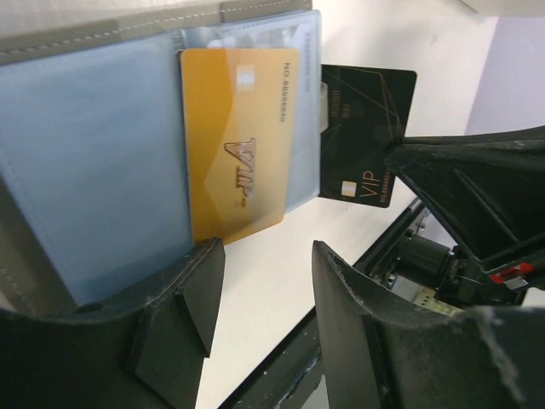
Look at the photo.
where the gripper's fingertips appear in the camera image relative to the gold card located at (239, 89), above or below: below
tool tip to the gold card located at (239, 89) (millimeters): 66
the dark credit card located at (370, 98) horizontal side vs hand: right
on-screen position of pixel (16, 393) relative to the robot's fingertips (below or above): below
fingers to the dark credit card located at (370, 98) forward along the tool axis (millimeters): 73
